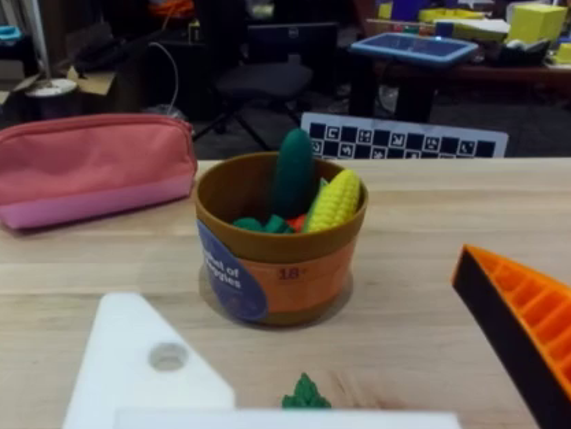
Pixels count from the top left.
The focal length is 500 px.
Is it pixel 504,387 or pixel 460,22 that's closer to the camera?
Between pixel 504,387 and pixel 460,22, the one more in the foreground is pixel 504,387.
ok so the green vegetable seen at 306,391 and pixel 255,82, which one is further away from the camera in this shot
Of the green vegetable seen at 306,391 and pixel 255,82, the more distant from the viewpoint is pixel 255,82.
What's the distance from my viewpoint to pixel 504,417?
The z-distance from the camera to pixel 504,417 is 0.35 m.
